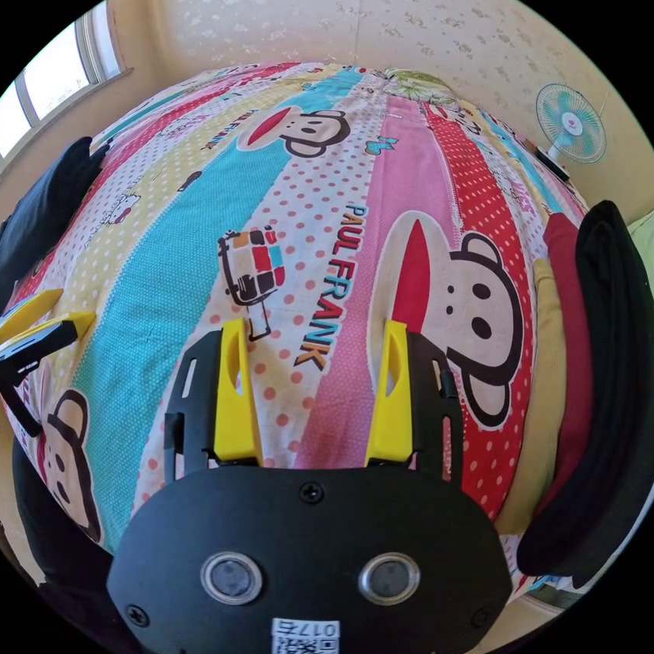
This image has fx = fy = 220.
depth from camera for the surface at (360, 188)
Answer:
Close to 30.1 centimetres.
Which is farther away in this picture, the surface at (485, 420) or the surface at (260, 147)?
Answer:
The surface at (260, 147) is farther.
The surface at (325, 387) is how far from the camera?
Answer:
19.9 centimetres.
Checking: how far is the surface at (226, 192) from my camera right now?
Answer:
Roughly 27.9 centimetres.
